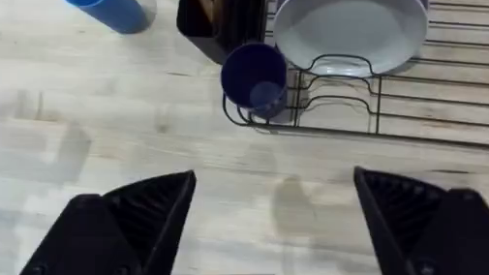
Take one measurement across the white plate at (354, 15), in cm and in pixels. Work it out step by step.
Real size ≈ 17.2 cm
Edge pixels: (274, 26), (427, 26)
Apparent size = 427 - 274 = 153 px
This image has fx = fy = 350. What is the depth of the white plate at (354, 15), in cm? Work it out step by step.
Depth = focal length * real size / apparent size = 350 * 17.2 / 153 = 39.3 cm
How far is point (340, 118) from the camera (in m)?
0.495
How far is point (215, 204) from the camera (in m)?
0.500
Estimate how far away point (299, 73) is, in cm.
50.7
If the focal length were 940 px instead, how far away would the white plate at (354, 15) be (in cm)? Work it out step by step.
Depth = focal length * real size / apparent size = 940 * 17.2 / 153 = 105.7 cm
